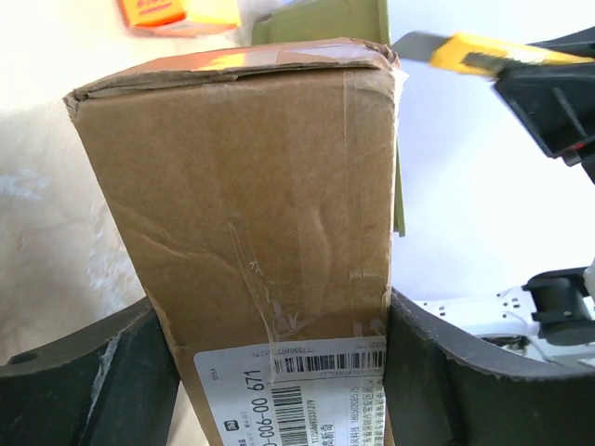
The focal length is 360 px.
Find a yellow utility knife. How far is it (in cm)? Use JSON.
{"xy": [463, 53], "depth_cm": 20.2}
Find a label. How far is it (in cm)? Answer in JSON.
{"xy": [304, 392], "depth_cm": 11.9}
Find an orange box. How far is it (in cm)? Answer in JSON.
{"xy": [165, 18], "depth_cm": 22.2}
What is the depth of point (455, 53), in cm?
20.1
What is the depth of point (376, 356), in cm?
11.3
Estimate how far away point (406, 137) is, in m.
0.759
